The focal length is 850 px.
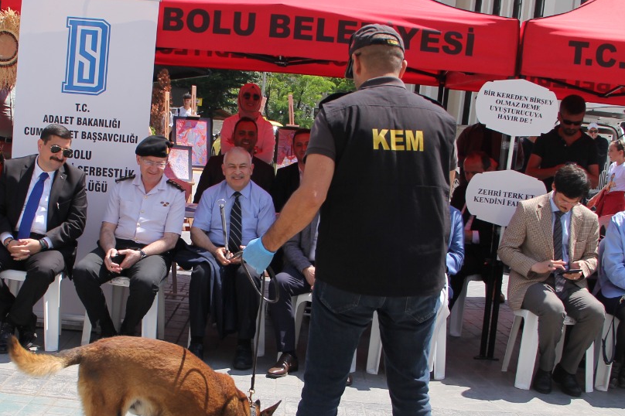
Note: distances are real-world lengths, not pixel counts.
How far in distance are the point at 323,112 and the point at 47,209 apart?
11.2 ft

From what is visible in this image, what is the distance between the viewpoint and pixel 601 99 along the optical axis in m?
9.94

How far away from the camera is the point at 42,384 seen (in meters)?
5.05

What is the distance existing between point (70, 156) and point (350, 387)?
2750 mm

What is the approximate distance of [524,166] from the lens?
9671mm

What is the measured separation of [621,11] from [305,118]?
92.5 ft

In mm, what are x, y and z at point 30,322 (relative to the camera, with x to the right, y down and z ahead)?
(-1990, 809, 5820)

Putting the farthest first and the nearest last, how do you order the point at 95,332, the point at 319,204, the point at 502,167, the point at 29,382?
the point at 502,167 → the point at 95,332 → the point at 29,382 → the point at 319,204

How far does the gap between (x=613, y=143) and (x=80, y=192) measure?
863 centimetres

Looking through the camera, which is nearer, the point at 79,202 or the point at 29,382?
the point at 29,382

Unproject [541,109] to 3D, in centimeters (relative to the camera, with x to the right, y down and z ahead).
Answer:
(169, -73, 656)

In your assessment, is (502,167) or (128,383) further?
(502,167)

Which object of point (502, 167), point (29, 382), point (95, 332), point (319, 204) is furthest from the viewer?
point (502, 167)

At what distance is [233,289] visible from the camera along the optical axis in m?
5.96

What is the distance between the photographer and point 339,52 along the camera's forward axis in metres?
6.61

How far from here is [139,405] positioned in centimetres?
344

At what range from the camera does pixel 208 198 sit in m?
6.38

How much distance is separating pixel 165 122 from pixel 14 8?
23.0 ft

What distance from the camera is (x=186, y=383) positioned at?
3.45 metres

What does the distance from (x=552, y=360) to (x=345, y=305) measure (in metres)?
3.28

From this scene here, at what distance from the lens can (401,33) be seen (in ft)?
22.1

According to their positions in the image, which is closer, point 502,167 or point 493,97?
point 493,97

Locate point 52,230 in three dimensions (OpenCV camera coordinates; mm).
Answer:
(-1877, 163, 6008)
